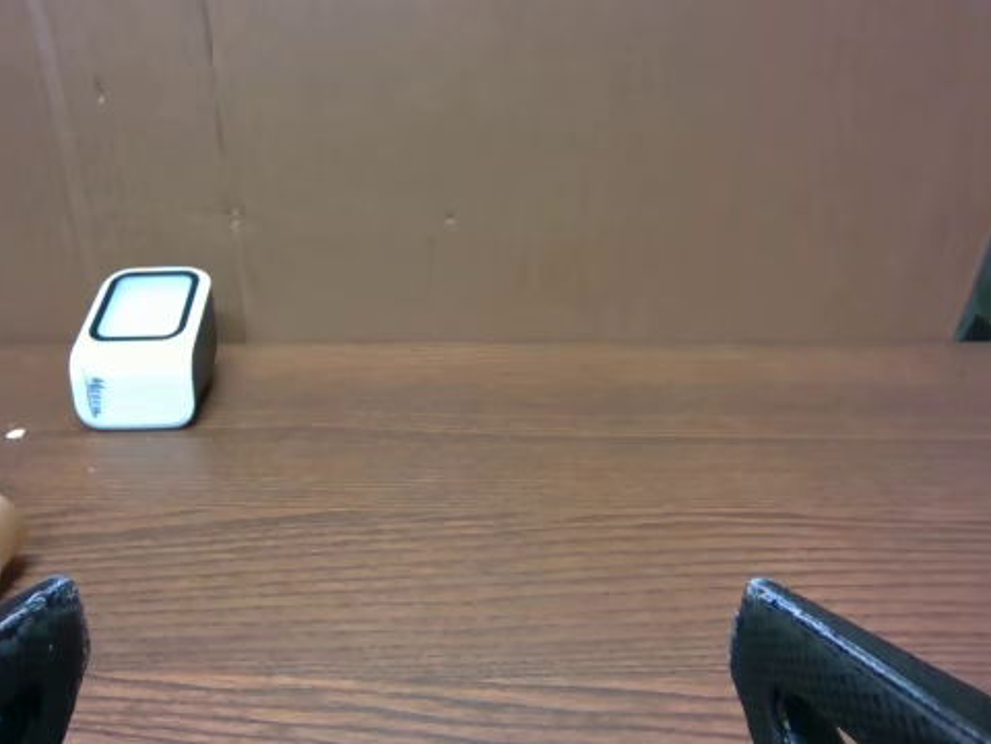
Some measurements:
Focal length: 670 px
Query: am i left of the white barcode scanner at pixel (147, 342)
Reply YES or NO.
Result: NO
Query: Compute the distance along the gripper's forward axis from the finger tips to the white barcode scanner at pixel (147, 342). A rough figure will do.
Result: 15 in
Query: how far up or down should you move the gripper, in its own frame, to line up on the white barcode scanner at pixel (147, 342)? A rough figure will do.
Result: 5 in down
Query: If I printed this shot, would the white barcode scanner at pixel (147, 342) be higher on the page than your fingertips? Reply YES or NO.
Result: YES
